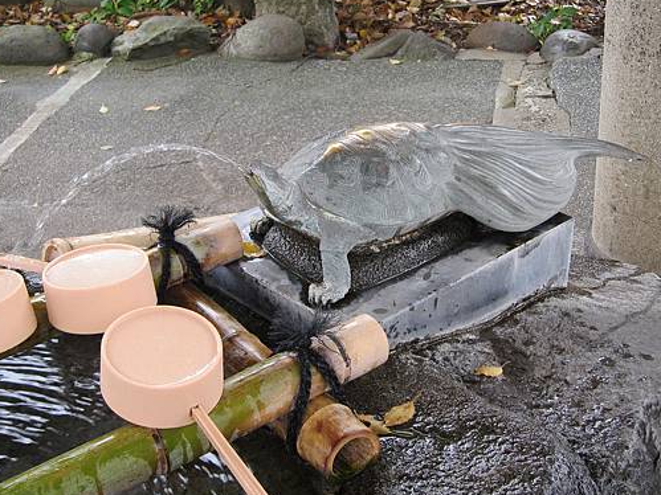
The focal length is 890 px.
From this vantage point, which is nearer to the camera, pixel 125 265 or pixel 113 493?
pixel 113 493

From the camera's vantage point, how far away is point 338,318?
177cm

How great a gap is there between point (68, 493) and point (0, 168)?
361 centimetres

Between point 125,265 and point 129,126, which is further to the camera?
point 129,126

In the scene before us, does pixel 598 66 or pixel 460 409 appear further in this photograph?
pixel 598 66

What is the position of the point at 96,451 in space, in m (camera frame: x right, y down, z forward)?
(-0.35, 0.31, 1.35)

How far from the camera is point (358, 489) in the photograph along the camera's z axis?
1.52 metres

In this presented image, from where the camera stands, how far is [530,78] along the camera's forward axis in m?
5.33

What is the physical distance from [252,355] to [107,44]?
4.90 meters

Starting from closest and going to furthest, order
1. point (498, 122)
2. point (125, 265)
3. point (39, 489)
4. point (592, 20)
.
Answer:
1. point (39, 489)
2. point (125, 265)
3. point (498, 122)
4. point (592, 20)

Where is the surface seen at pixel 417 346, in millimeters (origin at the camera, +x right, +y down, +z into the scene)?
(186, 210, 1885)

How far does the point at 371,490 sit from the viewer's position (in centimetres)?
152

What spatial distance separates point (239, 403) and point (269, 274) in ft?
1.65

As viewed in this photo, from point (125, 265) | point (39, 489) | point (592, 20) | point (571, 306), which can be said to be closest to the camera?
point (39, 489)

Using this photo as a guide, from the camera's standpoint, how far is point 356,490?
152 centimetres

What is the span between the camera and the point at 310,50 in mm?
5929

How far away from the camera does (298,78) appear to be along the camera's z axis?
18.1 feet

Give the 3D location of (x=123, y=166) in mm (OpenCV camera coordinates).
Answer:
(-1046, -412, 4487)

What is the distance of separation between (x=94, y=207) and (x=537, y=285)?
102 inches

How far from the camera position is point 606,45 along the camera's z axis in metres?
2.93

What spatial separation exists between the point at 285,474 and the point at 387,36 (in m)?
4.70

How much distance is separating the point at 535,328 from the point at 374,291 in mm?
405

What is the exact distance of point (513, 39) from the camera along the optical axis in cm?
582
